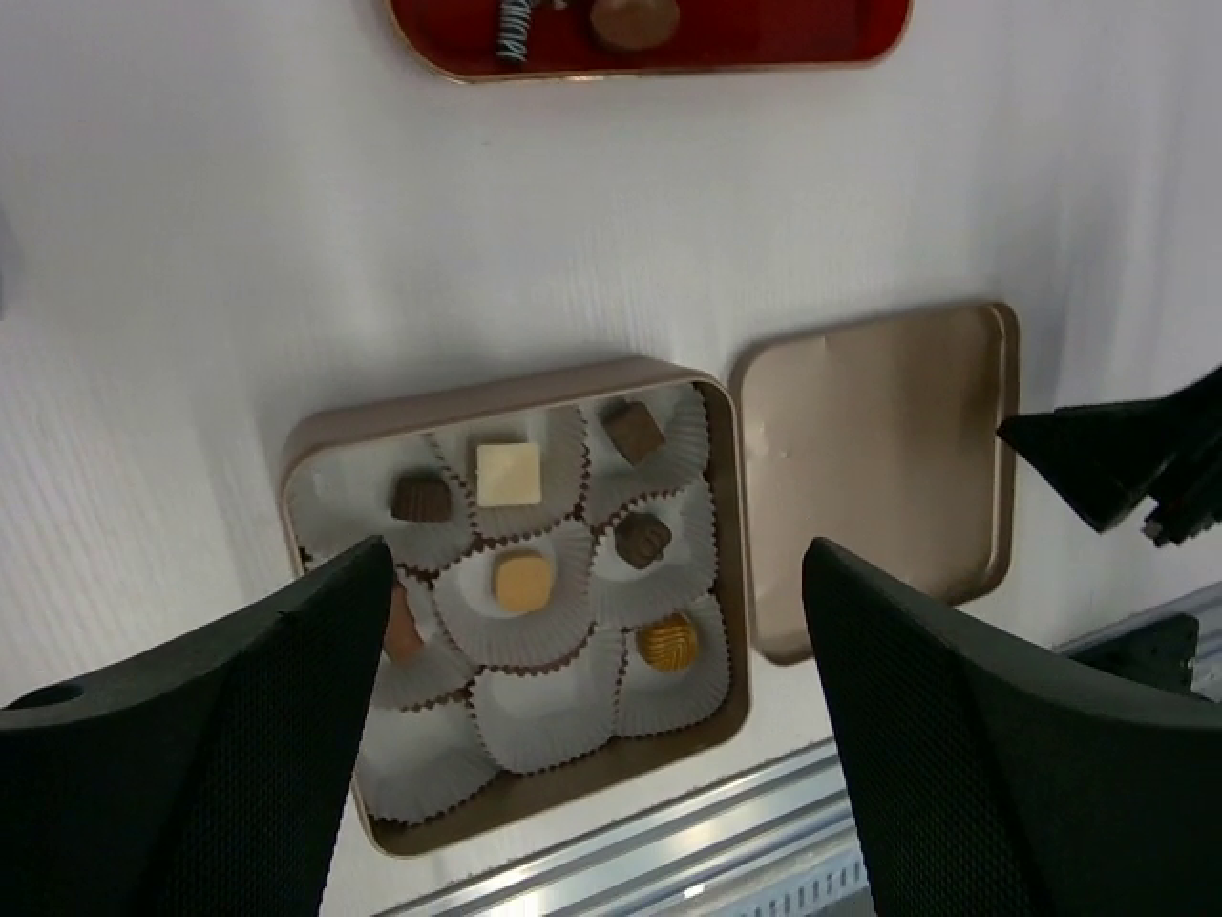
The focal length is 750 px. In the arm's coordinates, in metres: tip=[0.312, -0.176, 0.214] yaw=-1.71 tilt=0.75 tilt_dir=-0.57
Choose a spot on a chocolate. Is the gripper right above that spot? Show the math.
Chocolate: pixel (522, 581)
Going straight down, the gripper lands at: (449, 425)
Gap right in the picture ≈ 0.034 m
Gap up in the picture ≈ -0.079 m
Picture right, in the arm's axes = (cos(yaw), sin(yaw)) = (cos(-1.71), sin(-1.71)) = (-0.139, -0.990)
Picture up, in the arm's axes = (-sin(yaw), cos(yaw)) = (0.990, -0.139)
Move = gap right * picture right + gap up * picture up = 0.034 * (-0.139, -0.990) + (-0.079) * (0.990, -0.139) = (-0.083, -0.023) m
Goal = tip + move = (0.312, -0.176) + (-0.083, -0.023) = (0.229, -0.199) m
Distance to move = sqrt((-0.083)^2 + (-0.023)^2) = 0.086 m
Lined up (within 0.02 m)? 0.086 >= 0.02, so no
